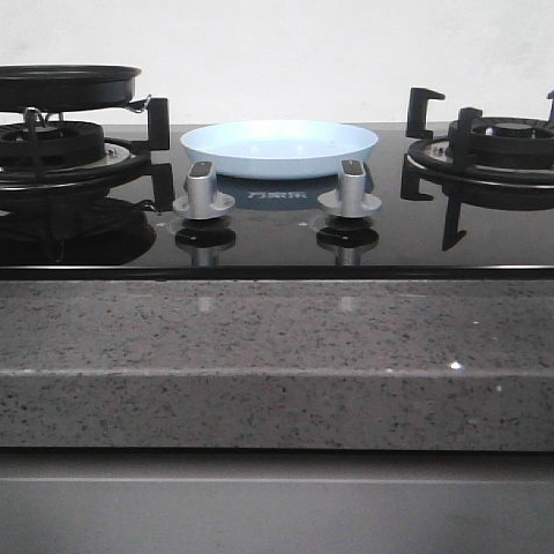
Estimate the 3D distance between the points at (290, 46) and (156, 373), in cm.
62.5
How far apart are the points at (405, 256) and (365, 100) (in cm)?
23.6
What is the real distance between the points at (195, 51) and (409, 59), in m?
0.284
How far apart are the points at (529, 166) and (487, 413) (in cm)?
30.3
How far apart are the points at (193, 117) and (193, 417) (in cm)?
61.7
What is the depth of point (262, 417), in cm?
24.2
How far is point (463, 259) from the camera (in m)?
0.856
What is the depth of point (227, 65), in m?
0.763
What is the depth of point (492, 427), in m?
0.241
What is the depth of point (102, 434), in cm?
24.7
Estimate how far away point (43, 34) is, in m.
0.754
